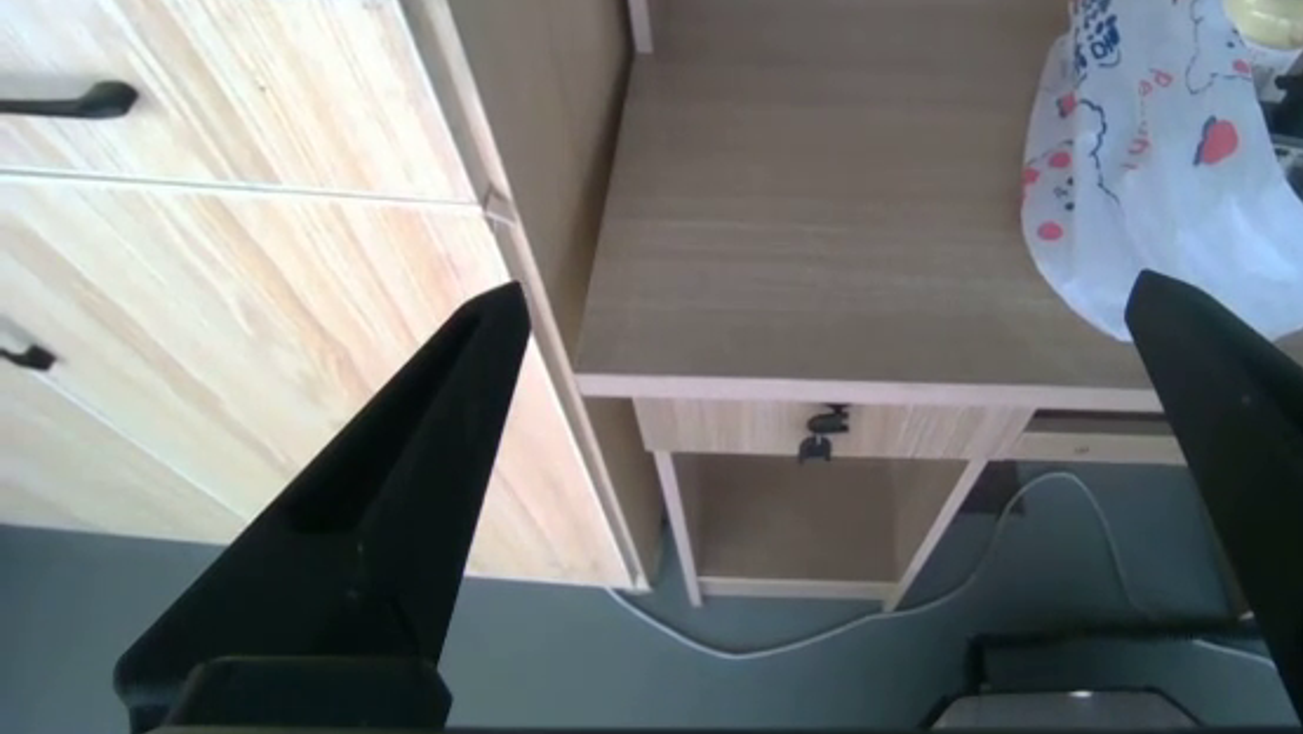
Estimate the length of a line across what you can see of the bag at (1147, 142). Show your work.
Real size ~ 15.2 cm
Edges: (1021, 192), (1257, 100)
Size in the image = sqrt((1257 - 1021)**2 + (192 - 100)**2) = 253 px
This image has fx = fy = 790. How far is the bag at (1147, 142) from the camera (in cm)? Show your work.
Depth = focal length * real size / size in the image = 790 * 15.2 / 253 = 47.5 cm
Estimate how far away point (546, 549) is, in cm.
93.1
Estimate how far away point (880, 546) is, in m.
1.042
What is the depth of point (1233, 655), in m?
1.070
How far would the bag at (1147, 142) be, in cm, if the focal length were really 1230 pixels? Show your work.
Depth = focal length * real size / size in the image = 1230 * 15.2 / 253 = 73.9 cm
